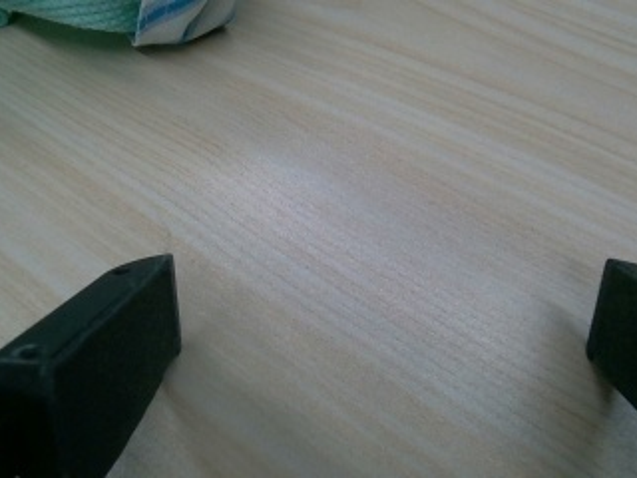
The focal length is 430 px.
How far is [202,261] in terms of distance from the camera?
0.11 meters

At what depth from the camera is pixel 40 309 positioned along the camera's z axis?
10.6 centimetres

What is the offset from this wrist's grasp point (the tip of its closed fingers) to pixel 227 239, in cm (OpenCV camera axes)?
(-3.7, -0.6, 0.0)

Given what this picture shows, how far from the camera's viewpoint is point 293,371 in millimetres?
96

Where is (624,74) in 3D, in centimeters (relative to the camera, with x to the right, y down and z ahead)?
(9.7, -5.2, 13.2)

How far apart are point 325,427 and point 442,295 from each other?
40 millimetres

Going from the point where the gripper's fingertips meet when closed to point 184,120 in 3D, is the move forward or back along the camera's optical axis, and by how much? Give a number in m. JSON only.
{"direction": "forward", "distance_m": 0.019}

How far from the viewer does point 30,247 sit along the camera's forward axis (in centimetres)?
11.4

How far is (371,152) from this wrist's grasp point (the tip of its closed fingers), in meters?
0.03

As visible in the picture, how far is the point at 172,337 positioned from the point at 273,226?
0.04 m

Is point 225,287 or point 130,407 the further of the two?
point 225,287

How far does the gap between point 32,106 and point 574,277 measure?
16.2 centimetres

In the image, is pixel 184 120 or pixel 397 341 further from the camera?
pixel 184 120

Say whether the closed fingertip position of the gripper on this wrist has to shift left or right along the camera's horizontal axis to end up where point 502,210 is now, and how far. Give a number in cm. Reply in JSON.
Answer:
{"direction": "right", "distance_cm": 3.4}

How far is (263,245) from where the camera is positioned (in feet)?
0.36

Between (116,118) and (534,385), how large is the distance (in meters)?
0.13

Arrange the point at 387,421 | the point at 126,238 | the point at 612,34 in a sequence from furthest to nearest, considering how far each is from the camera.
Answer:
the point at 612,34
the point at 126,238
the point at 387,421

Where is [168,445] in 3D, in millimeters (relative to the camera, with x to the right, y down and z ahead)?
(-31, 43, 91)

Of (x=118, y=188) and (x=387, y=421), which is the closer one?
(x=387, y=421)

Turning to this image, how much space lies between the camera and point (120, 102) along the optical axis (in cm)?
13.5

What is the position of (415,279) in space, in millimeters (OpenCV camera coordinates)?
(24, 10, 104)

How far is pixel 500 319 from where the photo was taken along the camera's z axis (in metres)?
0.10

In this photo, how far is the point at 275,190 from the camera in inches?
4.65

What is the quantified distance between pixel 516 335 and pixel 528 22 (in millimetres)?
111

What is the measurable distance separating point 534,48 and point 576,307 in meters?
0.09

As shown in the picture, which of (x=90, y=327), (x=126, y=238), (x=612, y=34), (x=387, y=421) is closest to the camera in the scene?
(x=90, y=327)

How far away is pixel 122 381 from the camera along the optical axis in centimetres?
6.2
